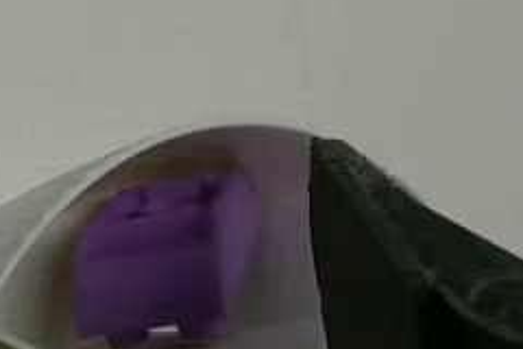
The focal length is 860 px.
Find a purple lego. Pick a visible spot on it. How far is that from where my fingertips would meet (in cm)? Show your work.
Where the fingertips would meet: pixel (144, 157), depth ≈ 14.9 cm
Purple lego: pixel (164, 254), depth ≈ 16.5 cm
Forward = object depth - fingertip depth = 16.5 - 14.9 = 1.6 cm
Right of the fingertips ≈ 0.3 cm
Down from the fingertips ≈ 2.1 cm
Straight-line distance = √(forward² + right² + down²) = √(1.6² + 0.3² + 2.1²) = 2.7 cm
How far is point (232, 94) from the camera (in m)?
0.304
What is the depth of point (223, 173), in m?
0.183
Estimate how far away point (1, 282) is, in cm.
14.3
